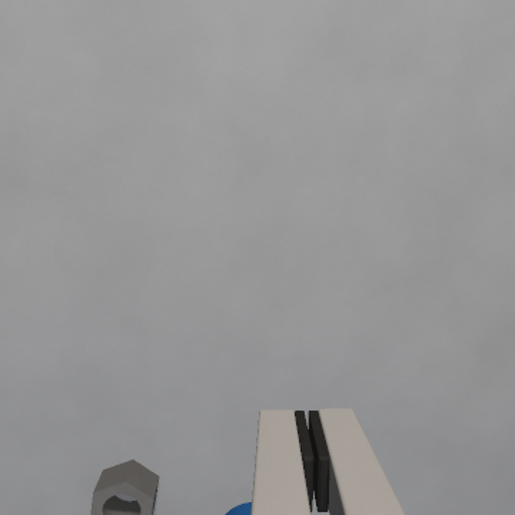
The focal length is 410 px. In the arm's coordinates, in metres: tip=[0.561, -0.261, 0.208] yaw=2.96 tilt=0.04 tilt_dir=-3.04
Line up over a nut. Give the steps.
Nut: pixel (125, 482)
Spot straight below the gripper: (263, 271)
Offset right in the image ≈ -0.075 m
Offset up in the image ≈ -0.109 m
Image right, in the arm's axes = (cos(yaw), sin(yaw)) = (cos(2.96), sin(2.96)) = (-0.984, 0.181)
Image up, in the arm's axes = (-sin(yaw), cos(yaw)) = (-0.181, -0.984)
Move = offset right × image right + offset up × image up = -0.075 × (-0.984, 0.181) + (-0.109) × (-0.181, -0.984) = (0.094, 0.094) m
Target = tip + move = (0.561, -0.261) + (0.094, 0.094) = (0.655, -0.167) m
Length of the move = √(0.094² + 0.094²) = 0.133 m
Lined up to begin with (within 0.02 m)? 0.133 ≥ 0.02, so no
